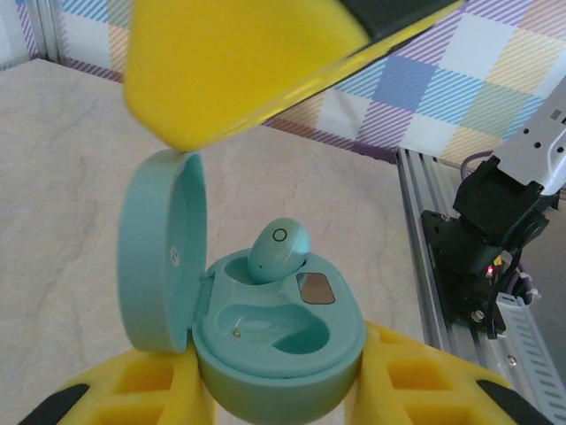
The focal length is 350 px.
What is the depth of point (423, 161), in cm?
68.5
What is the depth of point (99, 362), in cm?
27.4
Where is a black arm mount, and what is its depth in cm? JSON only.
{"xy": [482, 234], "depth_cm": 39.9}
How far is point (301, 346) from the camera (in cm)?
7.8
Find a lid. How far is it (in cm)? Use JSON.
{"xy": [157, 257], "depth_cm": 5.8}
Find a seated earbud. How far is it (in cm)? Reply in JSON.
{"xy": [279, 247], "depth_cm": 9.3}
